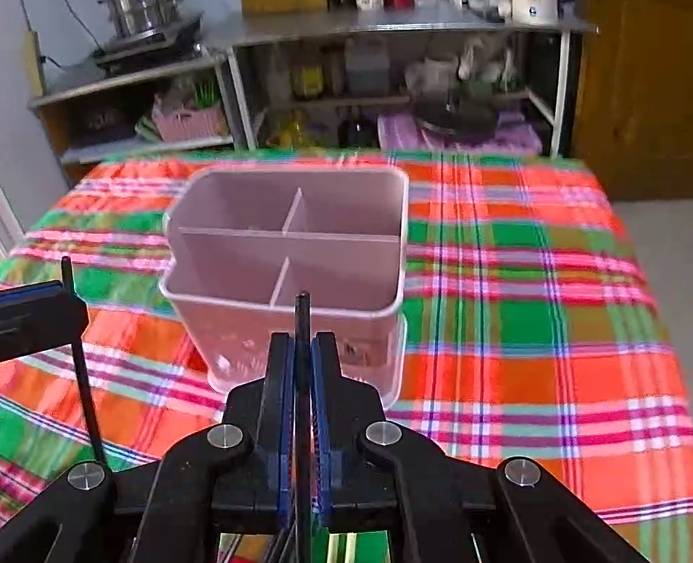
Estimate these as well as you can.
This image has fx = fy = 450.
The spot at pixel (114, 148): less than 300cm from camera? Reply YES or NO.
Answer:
YES
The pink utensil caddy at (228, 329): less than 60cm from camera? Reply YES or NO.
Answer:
YES
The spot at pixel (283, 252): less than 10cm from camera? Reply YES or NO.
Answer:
NO
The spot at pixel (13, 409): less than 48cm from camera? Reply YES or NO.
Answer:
YES
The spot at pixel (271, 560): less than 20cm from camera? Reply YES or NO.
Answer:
NO
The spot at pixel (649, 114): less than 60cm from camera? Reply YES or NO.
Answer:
NO
